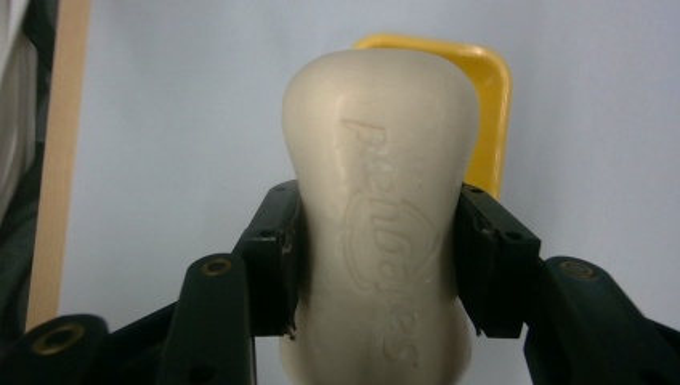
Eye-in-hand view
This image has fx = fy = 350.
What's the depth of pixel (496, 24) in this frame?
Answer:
22.4 cm.
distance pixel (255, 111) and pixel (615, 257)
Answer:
25.7 cm.
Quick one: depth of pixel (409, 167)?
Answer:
6.7 cm.
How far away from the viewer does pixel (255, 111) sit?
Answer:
21.9 cm.
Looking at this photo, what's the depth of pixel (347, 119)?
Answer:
6.7 cm.
